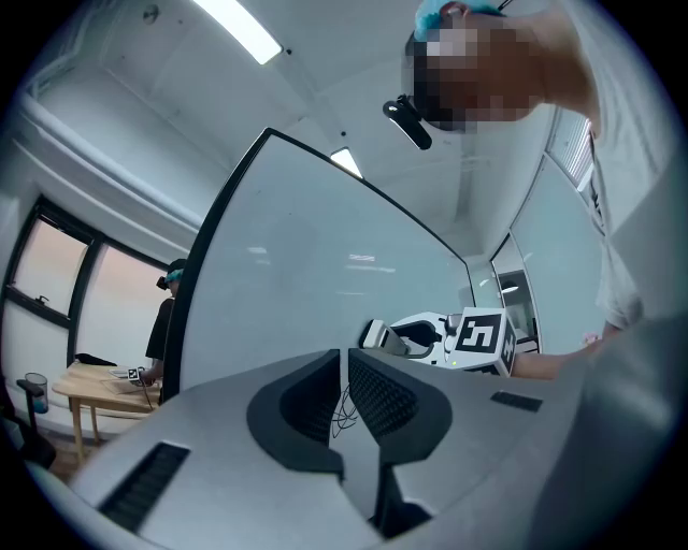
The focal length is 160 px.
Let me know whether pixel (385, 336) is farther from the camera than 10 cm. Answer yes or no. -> yes
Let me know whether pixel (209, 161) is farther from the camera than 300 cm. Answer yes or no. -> no
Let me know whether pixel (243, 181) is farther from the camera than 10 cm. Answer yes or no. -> yes
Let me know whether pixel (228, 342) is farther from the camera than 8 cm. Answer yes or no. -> yes
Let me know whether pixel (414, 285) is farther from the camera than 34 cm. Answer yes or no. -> yes
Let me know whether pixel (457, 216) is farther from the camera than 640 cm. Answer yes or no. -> no
